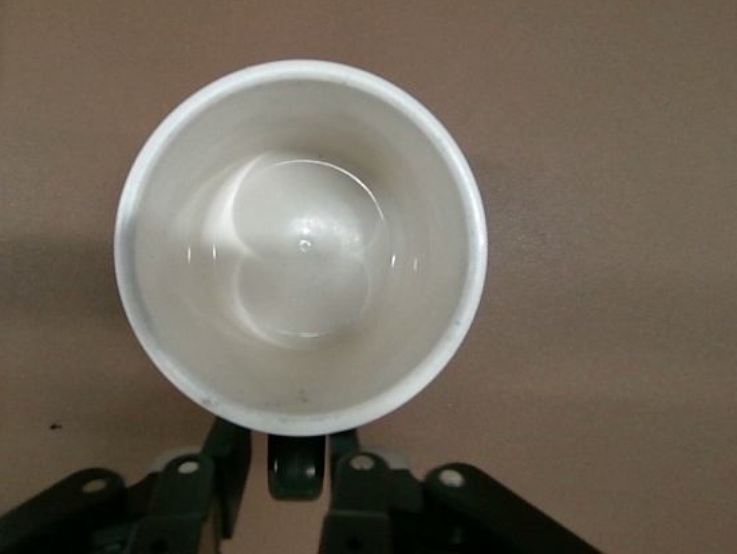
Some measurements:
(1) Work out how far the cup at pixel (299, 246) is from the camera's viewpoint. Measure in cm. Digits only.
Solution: 19.7
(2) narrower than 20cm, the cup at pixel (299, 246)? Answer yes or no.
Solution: Yes
